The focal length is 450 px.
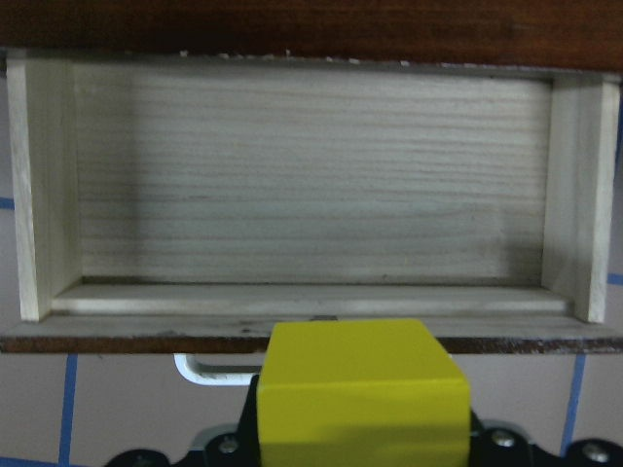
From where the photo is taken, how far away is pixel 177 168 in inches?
11.28

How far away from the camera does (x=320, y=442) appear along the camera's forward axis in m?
0.108

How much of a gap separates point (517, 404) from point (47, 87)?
0.464m

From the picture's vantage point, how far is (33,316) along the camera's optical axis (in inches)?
9.82

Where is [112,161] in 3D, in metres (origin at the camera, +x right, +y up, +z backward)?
(-0.127, 0.047, -0.285)

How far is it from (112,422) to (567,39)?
46.4 centimetres

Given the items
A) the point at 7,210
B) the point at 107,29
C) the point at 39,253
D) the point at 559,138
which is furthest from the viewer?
the point at 7,210

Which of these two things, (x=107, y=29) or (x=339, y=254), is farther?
(x=339, y=254)

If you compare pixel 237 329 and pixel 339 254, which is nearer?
pixel 237 329

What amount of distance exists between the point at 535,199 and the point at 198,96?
0.227 meters

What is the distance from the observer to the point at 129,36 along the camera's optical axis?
0.640ft

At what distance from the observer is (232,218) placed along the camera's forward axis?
0.290 metres

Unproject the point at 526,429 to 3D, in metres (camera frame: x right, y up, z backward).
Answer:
(0.206, -0.189, -0.439)

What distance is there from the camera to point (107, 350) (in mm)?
239

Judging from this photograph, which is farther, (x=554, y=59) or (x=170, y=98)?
(x=170, y=98)

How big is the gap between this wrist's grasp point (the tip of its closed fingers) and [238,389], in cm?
29.7

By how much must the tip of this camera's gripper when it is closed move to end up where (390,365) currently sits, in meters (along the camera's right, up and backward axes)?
(0.007, 0.024, 0.045)

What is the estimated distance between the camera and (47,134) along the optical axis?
0.257 m

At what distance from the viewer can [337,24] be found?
19.7cm

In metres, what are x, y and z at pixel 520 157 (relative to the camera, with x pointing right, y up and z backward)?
(0.133, 0.051, -0.292)

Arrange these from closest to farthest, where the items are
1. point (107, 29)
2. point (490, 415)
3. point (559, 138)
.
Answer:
point (107, 29), point (559, 138), point (490, 415)

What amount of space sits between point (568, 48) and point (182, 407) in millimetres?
413

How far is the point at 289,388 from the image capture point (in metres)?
0.107

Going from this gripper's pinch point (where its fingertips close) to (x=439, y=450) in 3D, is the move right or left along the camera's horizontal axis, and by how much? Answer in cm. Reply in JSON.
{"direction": "right", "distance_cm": 1.7}

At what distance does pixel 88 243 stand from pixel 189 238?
65 millimetres

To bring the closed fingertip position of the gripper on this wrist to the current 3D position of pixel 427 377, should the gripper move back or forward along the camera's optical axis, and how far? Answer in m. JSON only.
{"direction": "back", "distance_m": 0.051}

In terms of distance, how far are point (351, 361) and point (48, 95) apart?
240mm
